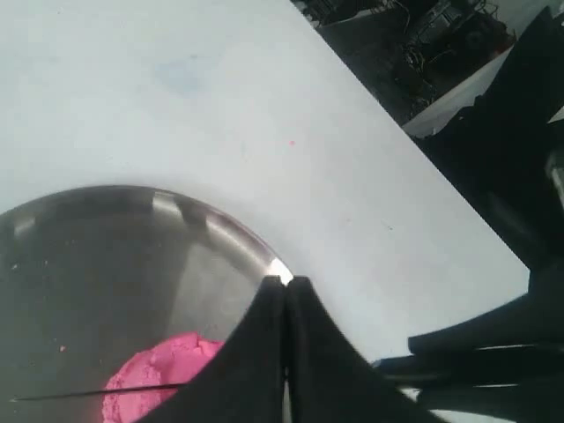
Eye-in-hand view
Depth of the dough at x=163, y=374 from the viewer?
~221 mm
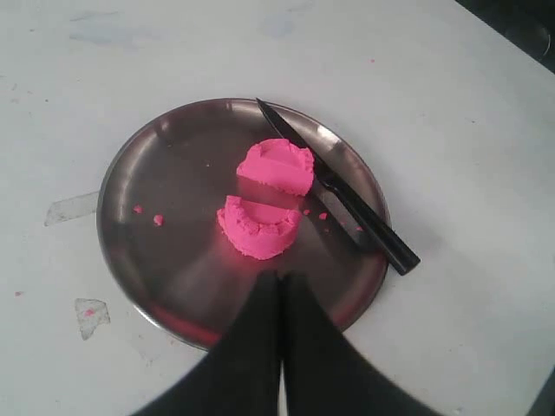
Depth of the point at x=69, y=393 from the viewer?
~287 mm
